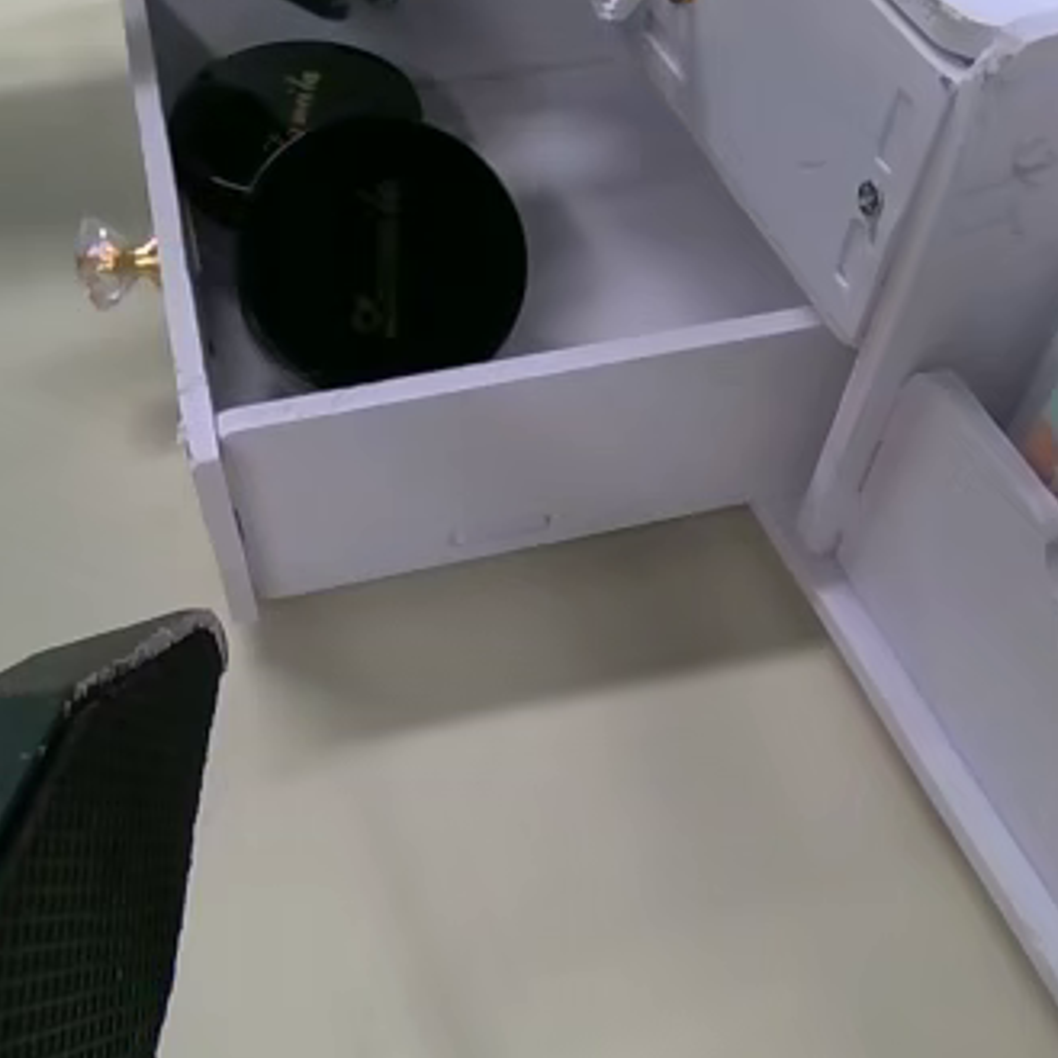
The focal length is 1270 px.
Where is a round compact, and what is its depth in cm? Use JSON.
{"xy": [384, 255], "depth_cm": 22.8}
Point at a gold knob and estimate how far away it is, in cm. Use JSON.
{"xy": [110, 262], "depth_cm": 24.8}
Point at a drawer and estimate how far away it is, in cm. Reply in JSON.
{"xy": [660, 384], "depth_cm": 21.1}
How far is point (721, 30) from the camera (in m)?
0.223
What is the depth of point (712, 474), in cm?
23.8
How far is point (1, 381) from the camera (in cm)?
26.8
